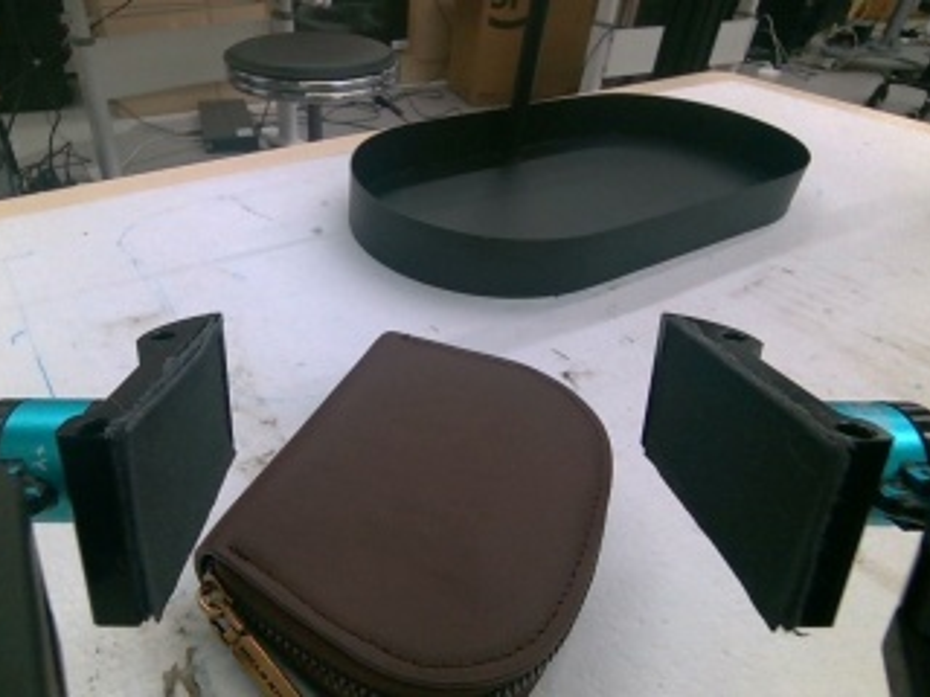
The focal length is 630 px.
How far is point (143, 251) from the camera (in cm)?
31.3
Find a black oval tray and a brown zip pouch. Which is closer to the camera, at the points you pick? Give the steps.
Black oval tray: at (635, 178), depth ≈ 41.0 cm
Brown zip pouch: at (399, 559), depth ≈ 14.6 cm
Compare the depths: 14.6 < 41.0
Closer to the camera: brown zip pouch
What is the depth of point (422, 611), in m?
0.14
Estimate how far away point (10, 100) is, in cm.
226.0
